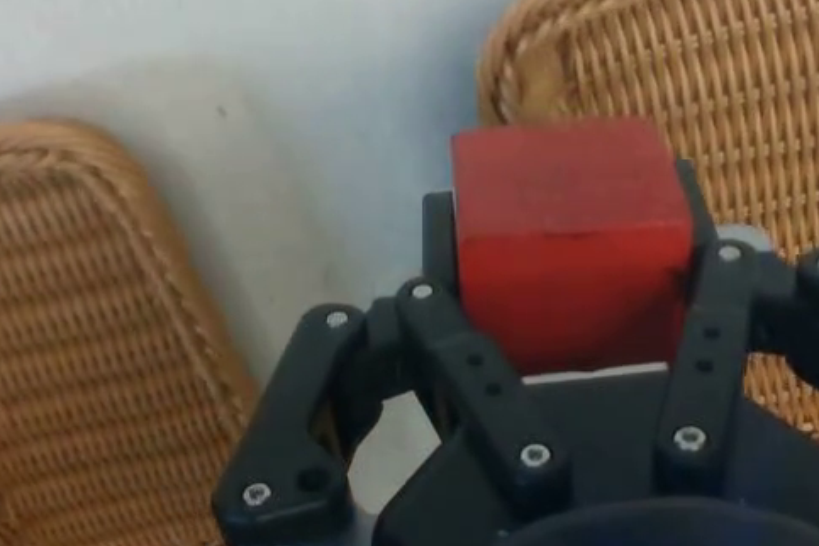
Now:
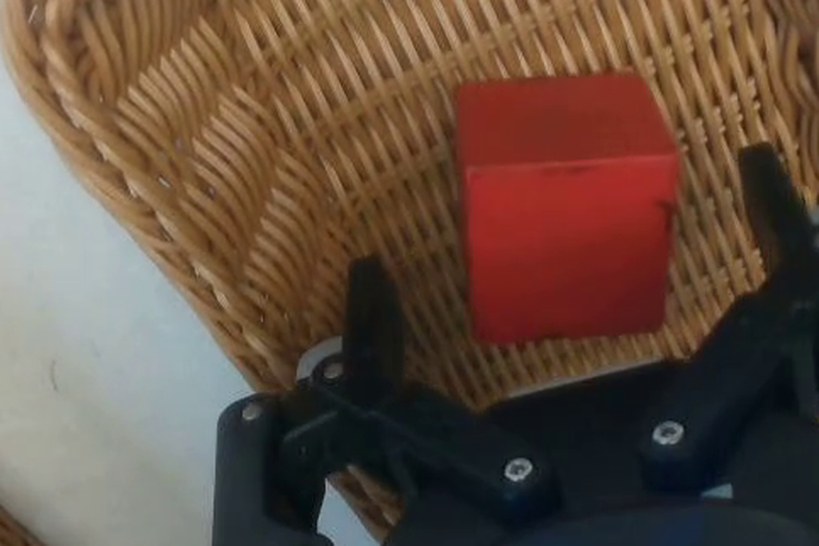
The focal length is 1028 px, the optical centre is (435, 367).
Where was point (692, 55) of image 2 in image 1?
out of view
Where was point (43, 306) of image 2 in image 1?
[344, 222]
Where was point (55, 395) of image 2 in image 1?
[324, 290]
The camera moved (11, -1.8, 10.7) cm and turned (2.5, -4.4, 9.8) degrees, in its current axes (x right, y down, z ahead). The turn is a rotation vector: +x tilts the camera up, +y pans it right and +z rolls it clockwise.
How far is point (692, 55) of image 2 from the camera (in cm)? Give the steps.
In image 1: out of view, so can't triangulate
Depth ≈ 28.4 cm
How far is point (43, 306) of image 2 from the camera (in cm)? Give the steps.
In image 1: (344, 222)
Lens distortion: small
Without the rotation = (344, 222) rotated by (-2.5, 4.4, -9.8) degrees = (404, 279)
Disparity in x = 404 − 43 = 361 px
Pixels from centre = 404 − 435 = -31 px
Depth = (focal length × move right − pixels from centre × move ahead) ÷ disparity = (1028 × 11 − (-31) × 10.7) ÷ 361 = (11308 − (-331.7)) ÷ 361 = 11639.7 ÷ 361 = 32.2 cm
